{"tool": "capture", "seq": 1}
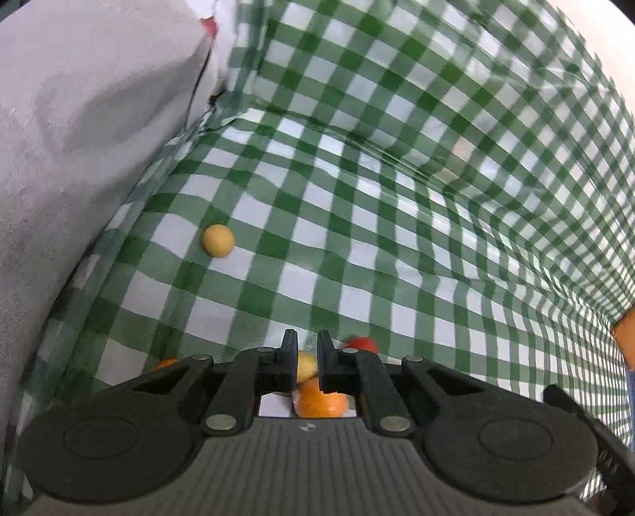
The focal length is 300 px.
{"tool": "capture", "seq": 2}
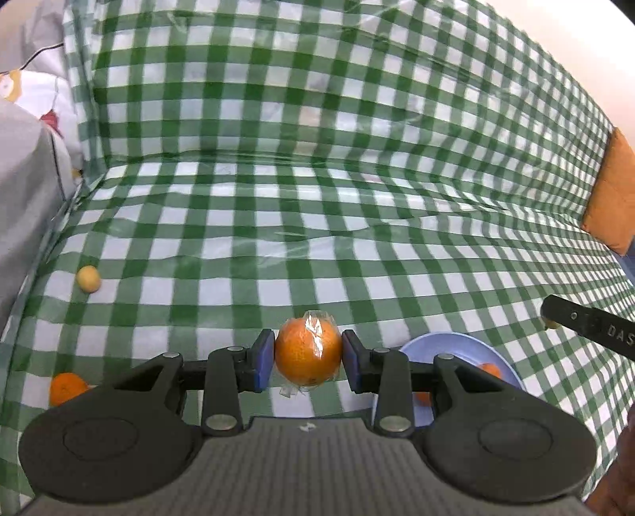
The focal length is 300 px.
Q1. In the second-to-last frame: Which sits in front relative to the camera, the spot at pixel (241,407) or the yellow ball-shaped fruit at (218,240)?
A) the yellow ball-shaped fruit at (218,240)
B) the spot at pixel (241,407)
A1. B) the spot at pixel (241,407)

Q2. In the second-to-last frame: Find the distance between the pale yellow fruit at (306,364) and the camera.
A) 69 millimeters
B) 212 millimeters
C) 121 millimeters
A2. B) 212 millimeters

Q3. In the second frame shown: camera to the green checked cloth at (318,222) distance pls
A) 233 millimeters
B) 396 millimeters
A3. B) 396 millimeters

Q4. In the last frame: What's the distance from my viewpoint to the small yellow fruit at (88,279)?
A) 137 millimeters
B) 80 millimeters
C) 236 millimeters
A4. C) 236 millimeters

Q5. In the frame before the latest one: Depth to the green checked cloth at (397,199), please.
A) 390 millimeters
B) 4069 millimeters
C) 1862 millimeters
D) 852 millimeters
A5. A) 390 millimeters

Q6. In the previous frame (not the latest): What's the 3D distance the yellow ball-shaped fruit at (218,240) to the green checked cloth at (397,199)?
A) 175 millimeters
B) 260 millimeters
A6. B) 260 millimeters

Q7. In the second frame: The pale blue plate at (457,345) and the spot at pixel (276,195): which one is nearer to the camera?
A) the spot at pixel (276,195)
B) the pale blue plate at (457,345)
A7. B) the pale blue plate at (457,345)

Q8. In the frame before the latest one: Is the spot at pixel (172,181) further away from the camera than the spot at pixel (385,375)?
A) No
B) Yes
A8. B) Yes

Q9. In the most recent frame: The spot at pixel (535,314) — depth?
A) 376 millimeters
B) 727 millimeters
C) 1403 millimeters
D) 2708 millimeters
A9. A) 376 millimeters

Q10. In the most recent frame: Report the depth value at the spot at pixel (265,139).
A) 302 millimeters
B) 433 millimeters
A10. B) 433 millimeters

